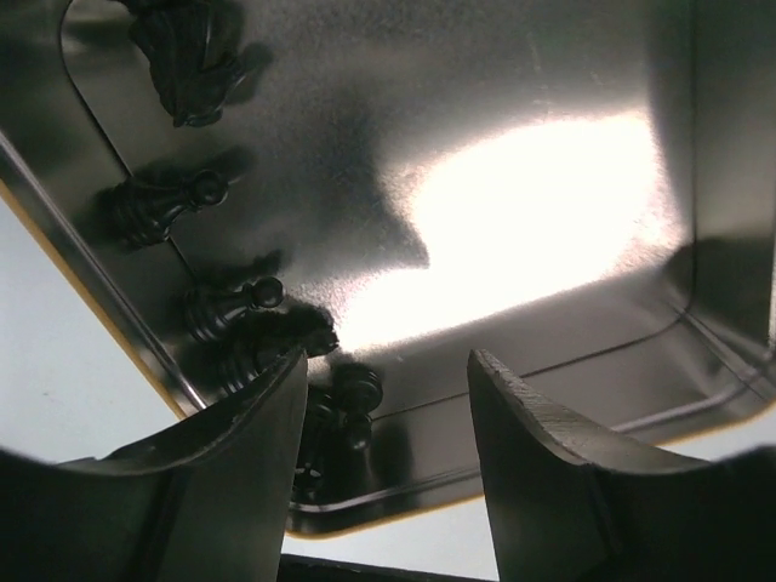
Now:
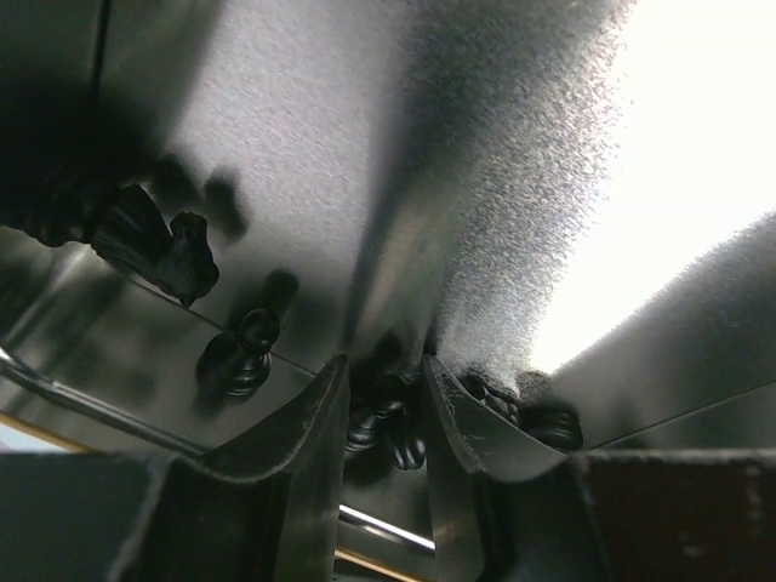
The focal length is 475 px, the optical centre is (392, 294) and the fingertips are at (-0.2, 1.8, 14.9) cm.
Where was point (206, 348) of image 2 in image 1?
[117, 186]
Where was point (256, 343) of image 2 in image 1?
[201, 196]
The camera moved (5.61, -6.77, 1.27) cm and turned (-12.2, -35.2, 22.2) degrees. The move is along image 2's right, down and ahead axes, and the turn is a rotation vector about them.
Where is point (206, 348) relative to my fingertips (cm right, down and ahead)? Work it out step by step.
Same point in image 1: (117, 186)
Lens distortion: small
Corrected for the turn = (117, 186) rotated by (12.2, 35.2, -22.2) degrees = (388, 148)
Shift in y = 148 − 348 = -200 px
Pixels from centre = 148 − 294 = -146 px
Depth = (focal length × move down − pixels from centre × move ahead) ÷ shift = (475 × (-6.77) − (-146) × 1.27) ÷ (-200) = (-3215.75 − (-185.42)) ÷ (-200) = -3030.33 ÷ (-200) = 15.2 cm
Right of the camera = (x − centre x) × depth ÷ focal length = (206 − 392) × 15.2 ÷ 475 = -6.0 cm
Down from the camera = (y − centre y) × depth ÷ focal length = (348 − 294) × 15.2 ÷ 475 = 1.7 cm
From the fingertips = (right, down, depth) − fingertips = (-6.0, 1.7, 15.2) − (-0.2, 1.8, 14.9) = (-5.8, -0.1, 0.3) cm
If I closed now, would that point be between the fingertips? no
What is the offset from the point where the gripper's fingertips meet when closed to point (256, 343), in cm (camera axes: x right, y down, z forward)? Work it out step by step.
Same point in image 1: (201, 196)
Lens distortion: small
Corrected for the turn = (201, 196) rotated by (12.2, 35.2, -22.2) degrees = (453, 119)
Shift in y = 119 − 343 = -224 px
Pixels from centre = 119 − 294 = -175 px
Depth = (focal length × move down − pixels from centre × move ahead) ÷ shift = (475 × (-6.77) − (-175) × 1.27) ÷ (-224) = (-3215.75 − (-222.25)) ÷ (-224) = -2993.5 ÷ (-224) = 13.4 cm
Right of the camera = (x − centre x) × depth ÷ focal length = (256 − 392) × 13.4 ÷ 475 = -3.8 cm
Down from the camera = (y − centre y) × depth ÷ focal length = (343 − 294) × 13.4 ÷ 475 = 1.4 cm
From the fingertips = (right, down, depth) − fingertips = (-3.8, 1.4, 13.4) − (-0.2, 1.8, 14.9) = (-3.6, -0.4, -1.5) cm
If I closed now, would that point be between the fingertips? maybe
